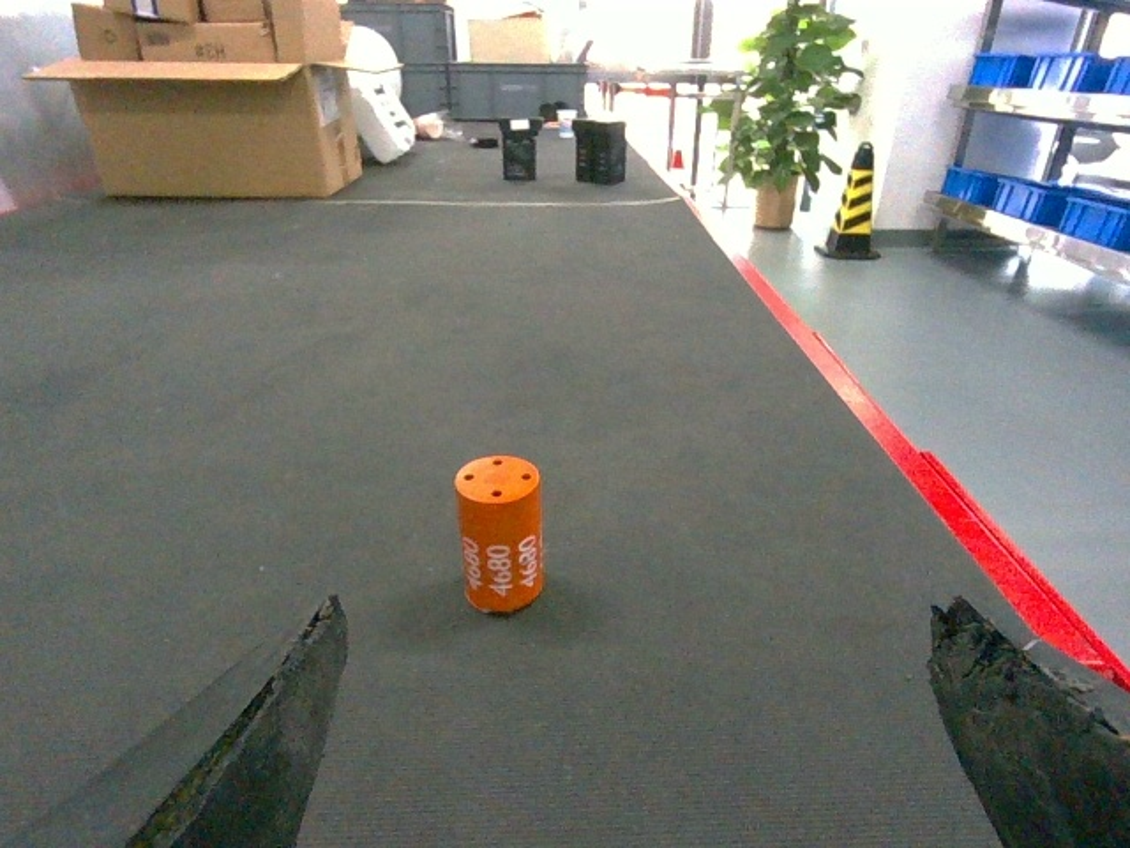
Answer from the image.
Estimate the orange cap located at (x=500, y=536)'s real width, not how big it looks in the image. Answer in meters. About 0.044 m.
